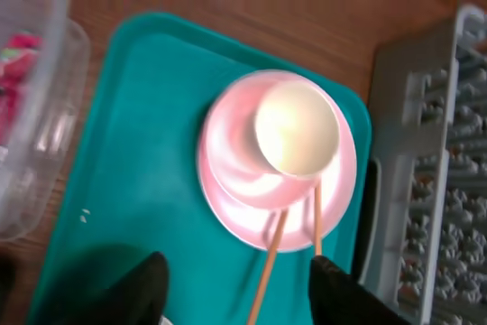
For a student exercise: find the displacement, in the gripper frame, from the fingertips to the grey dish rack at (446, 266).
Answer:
right 275 mm; down 221 mm; forward 216 mm
